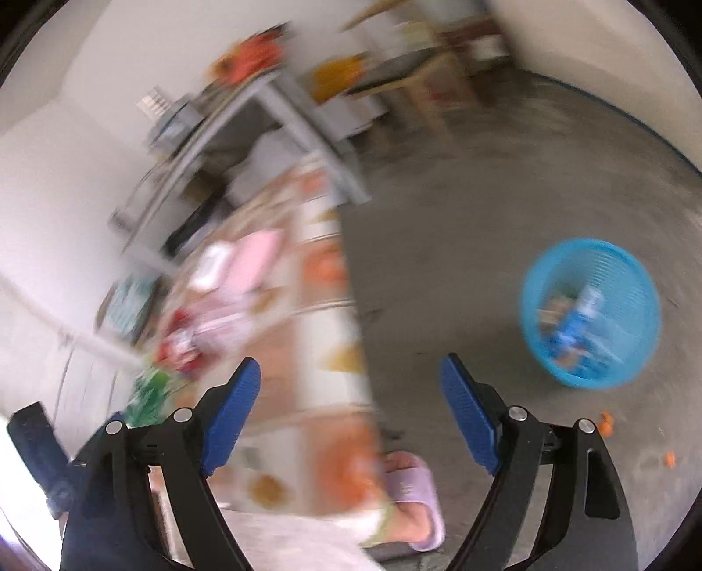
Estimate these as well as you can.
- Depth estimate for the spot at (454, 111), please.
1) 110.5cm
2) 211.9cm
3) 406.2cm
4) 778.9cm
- 1) 110.5cm
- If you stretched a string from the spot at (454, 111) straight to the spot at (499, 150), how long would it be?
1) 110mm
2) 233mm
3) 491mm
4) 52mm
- 3) 491mm
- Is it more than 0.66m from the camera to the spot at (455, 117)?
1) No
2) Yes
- 2) Yes
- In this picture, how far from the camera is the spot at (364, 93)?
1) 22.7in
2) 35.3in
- 2) 35.3in
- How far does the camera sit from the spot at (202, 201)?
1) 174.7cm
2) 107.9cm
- 1) 174.7cm
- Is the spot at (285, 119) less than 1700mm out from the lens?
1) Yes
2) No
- 1) Yes
